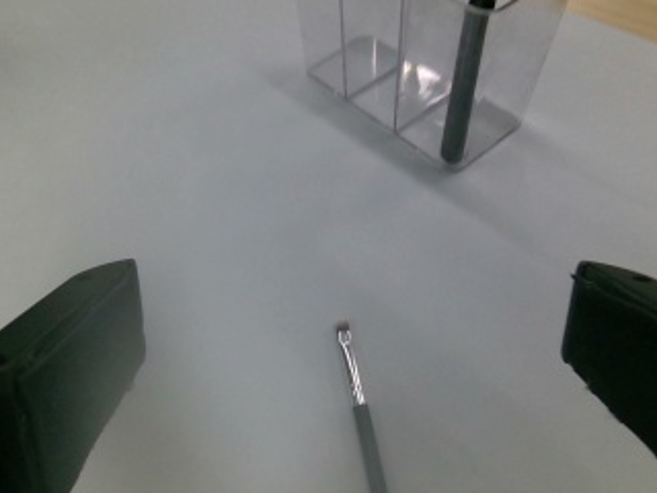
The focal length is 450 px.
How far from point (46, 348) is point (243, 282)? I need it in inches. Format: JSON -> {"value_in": 5.6}
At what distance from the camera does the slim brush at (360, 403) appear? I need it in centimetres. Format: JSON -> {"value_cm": 16.9}
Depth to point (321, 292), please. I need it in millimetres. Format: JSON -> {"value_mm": 198}
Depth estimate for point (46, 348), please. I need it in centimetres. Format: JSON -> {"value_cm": 6.1}
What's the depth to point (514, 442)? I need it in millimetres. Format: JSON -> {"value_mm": 159}
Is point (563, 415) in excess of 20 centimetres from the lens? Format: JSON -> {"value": false}
